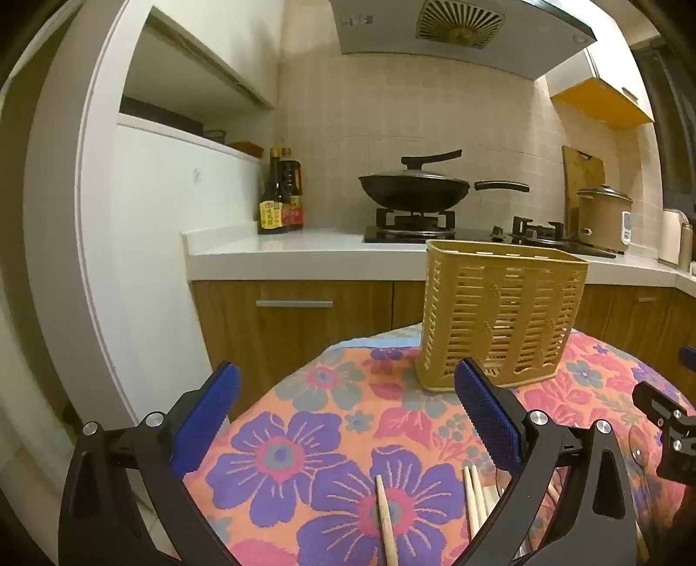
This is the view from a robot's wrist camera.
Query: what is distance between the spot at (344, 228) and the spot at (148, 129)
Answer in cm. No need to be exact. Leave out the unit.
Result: 70
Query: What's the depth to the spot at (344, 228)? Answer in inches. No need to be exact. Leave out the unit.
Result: 36
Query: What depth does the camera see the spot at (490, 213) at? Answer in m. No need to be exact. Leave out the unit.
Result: 0.94
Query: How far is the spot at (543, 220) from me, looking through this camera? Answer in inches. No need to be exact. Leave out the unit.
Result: 36
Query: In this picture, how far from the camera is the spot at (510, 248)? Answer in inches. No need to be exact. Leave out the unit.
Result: 11
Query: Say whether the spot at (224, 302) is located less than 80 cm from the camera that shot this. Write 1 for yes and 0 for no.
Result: 1
